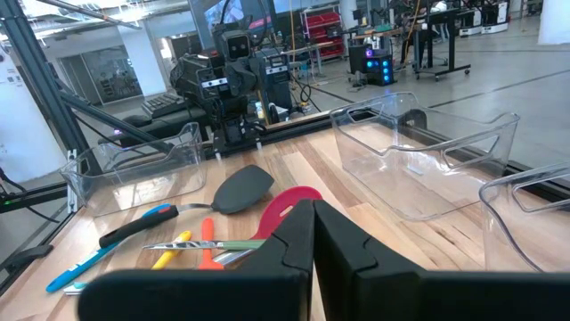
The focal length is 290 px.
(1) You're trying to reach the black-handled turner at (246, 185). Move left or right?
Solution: left
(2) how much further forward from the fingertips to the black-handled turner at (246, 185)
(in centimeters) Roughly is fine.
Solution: approx. 37 cm
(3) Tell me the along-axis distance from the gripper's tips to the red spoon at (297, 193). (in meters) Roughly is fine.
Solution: approx. 0.27 m
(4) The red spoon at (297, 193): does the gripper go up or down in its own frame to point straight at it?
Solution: down
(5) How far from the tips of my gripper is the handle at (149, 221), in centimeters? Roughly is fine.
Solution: approx. 42 cm
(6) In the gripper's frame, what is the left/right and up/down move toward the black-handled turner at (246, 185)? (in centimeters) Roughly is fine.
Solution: 8 cm to the left and 16 cm down
